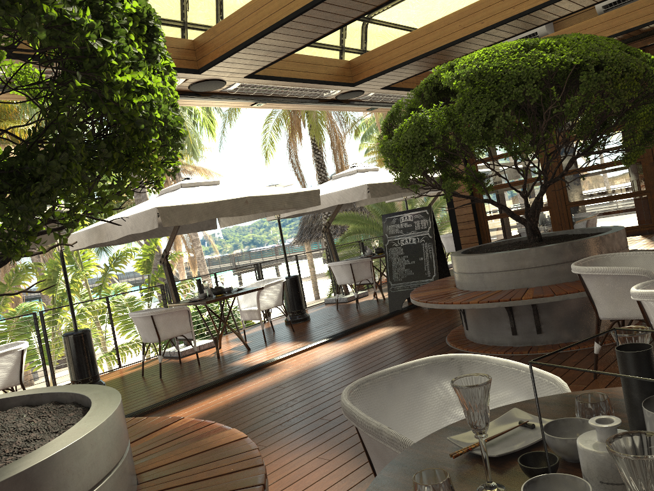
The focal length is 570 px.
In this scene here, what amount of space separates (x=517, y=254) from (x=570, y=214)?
3.71m

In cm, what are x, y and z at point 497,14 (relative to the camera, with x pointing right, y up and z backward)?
(166, 214, -552)

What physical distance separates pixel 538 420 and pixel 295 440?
259 cm

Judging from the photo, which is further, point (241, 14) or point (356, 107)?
point (356, 107)

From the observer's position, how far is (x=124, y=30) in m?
1.52

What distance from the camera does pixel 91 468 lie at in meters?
1.72

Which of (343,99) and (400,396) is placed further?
(343,99)

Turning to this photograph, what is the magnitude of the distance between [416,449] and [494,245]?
5.11 m

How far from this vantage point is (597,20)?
6.93 meters

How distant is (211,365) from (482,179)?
3825mm

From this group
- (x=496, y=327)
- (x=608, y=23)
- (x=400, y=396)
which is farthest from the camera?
(x=608, y=23)

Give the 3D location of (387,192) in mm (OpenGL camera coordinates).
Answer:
(903, 626, -8468)

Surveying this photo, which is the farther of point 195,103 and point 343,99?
point 343,99

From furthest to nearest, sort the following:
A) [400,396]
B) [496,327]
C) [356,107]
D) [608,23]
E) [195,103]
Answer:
[356,107] > [608,23] > [195,103] > [496,327] > [400,396]

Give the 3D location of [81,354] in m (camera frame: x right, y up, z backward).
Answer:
(-2.75, -1.34, -6.34)

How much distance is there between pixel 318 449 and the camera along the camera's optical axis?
11.5ft

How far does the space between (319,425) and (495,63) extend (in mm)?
3026

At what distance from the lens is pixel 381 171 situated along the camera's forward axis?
9786 millimetres

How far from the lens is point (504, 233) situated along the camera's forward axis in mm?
8798

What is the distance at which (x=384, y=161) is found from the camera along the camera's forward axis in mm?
5223

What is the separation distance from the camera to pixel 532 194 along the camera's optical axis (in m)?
8.40

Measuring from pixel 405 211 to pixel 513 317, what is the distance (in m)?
3.42

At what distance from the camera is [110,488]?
1805mm
